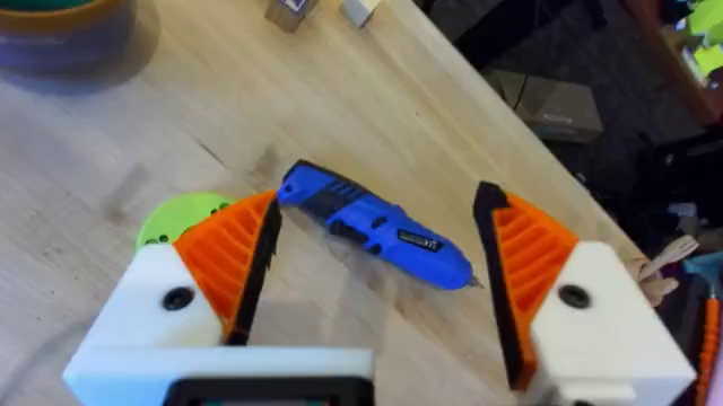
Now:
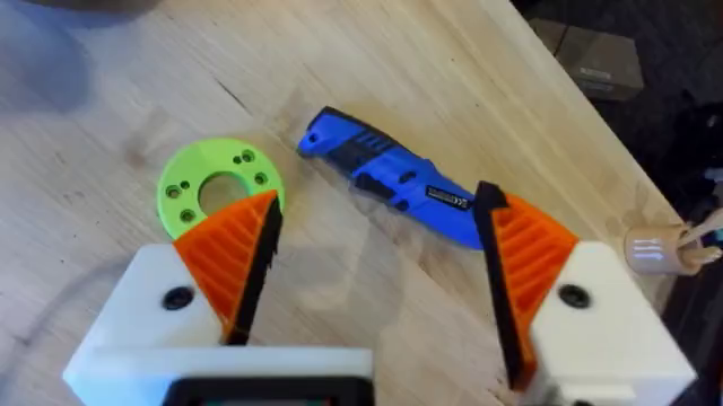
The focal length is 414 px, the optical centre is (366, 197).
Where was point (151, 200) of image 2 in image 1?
[130, 254]
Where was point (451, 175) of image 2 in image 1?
[421, 220]
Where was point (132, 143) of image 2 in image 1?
[112, 200]
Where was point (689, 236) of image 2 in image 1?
[649, 268]
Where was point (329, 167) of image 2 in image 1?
[304, 216]
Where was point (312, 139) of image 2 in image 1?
[288, 189]
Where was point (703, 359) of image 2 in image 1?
hidden
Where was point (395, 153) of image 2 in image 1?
[367, 200]
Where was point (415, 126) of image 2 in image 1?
[384, 175]
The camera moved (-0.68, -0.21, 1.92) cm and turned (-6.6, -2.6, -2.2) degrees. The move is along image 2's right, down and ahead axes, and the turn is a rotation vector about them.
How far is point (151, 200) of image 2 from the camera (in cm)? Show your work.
In image 1: (130, 254)
Lens distortion: small
With the camera's turn undone = (130, 254) rotated by (6.6, 2.6, 2.2) degrees = (155, 197)
Shift in x = 155 - 151 = 4 px, too small to triangulate
Depth by eye: about 29.3 cm
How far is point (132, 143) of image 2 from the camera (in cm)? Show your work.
In image 1: (112, 200)
Lens distortion: small
With the camera's turn undone = (112, 200) rotated by (6.6, 2.6, 2.2) degrees = (136, 143)
Shift in x = 136 - 132 = 4 px, too small to triangulate
Depth by eye: about 29.4 cm
